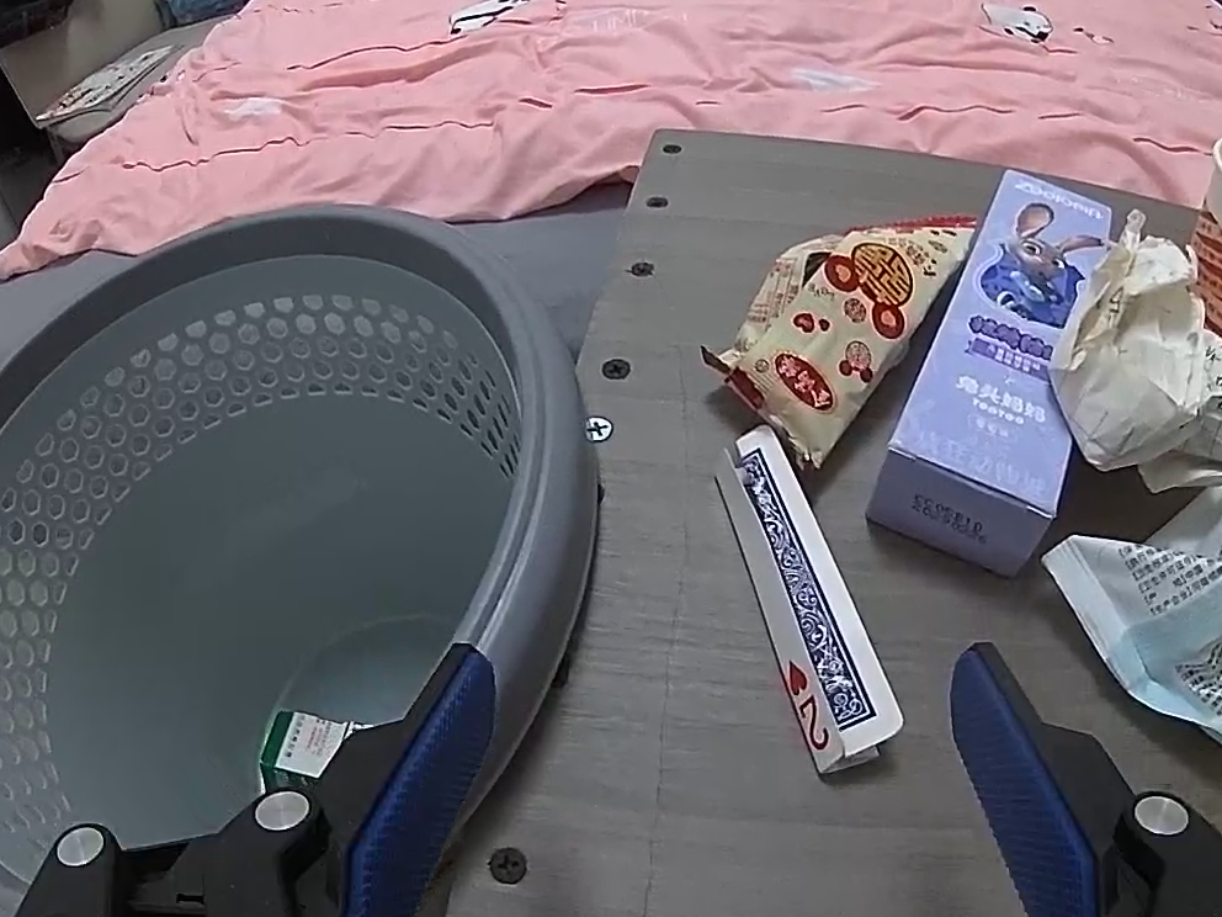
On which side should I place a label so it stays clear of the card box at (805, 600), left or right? Left.
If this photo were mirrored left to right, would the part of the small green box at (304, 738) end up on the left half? No.
